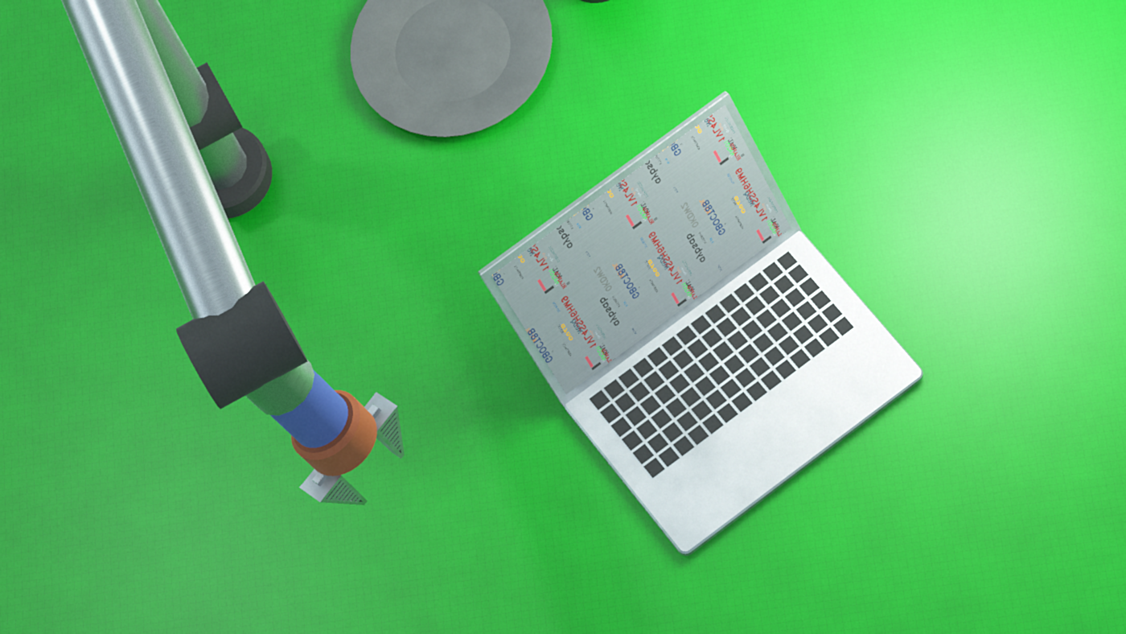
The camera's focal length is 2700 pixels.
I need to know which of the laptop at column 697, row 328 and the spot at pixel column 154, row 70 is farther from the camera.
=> The laptop at column 697, row 328
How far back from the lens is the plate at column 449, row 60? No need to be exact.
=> 10ft
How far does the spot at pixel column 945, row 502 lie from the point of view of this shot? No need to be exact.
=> 9ft
